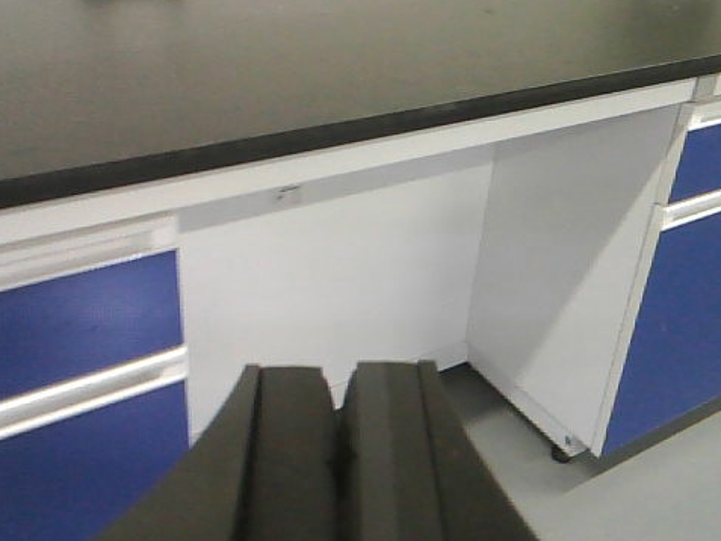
**Would you say the point at column 702, row 342 is behind the point at column 132, row 333, depth-wise, from the camera's view? Return a boolean.**
true

**How far does the point at column 254, row 475 lie from the point of view of this shot? Report lengths in inches. Just the number.**
3.8

**Not the pixel distance, the real one: how far is the point at column 254, row 475 from the point at column 358, row 405? Report lengths in inches. Just the number.**
0.7

